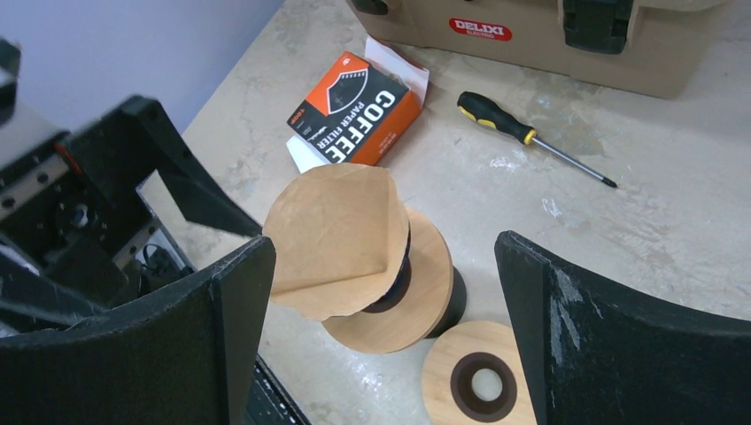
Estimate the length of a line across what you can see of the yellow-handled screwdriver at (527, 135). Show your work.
True size ≈ 19.8 cm
Endpoints: (459, 96), (616, 187)
Apparent size = √((616 − 459)² + (187 − 96)²) = 181 px
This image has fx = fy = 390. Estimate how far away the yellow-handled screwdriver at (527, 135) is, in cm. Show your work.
Distance from the camera = focal length × true size ÷ apparent size = 390 × 19.8 ÷ 181 = 42.7 cm
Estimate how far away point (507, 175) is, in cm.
43.7
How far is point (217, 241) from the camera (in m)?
0.58
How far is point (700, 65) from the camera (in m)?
0.39
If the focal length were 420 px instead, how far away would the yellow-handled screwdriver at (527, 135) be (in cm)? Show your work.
Distance from the camera = focal length × true size ÷ apparent size = 420 × 19.8 ÷ 181 = 45.9 cm
